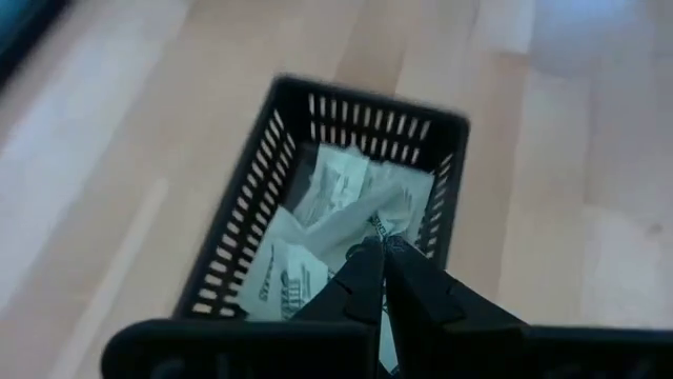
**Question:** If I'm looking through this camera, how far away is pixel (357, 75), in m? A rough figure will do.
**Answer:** Depth: 0.26 meters.

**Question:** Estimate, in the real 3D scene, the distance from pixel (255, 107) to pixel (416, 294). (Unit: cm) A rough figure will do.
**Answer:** roughly 22 centimeters

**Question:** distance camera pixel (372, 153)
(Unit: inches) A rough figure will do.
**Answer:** The depth is 9 inches.

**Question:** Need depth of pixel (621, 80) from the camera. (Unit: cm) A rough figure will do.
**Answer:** It's about 26 centimeters away.

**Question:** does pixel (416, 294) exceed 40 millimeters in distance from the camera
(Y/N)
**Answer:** Y

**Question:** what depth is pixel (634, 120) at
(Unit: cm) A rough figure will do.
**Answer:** 25 centimeters from the camera.

